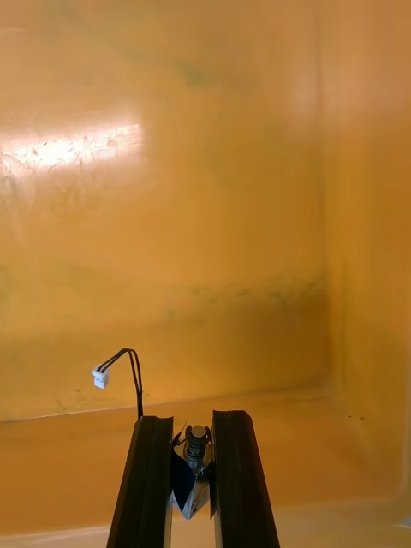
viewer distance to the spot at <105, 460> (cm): 17.2
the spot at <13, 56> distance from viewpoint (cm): 14.4
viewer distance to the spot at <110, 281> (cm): 17.6
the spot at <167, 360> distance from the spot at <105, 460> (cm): 5.9
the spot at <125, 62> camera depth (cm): 14.4
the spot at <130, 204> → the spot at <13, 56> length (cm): 7.9
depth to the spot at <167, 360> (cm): 19.1
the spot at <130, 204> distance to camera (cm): 16.3
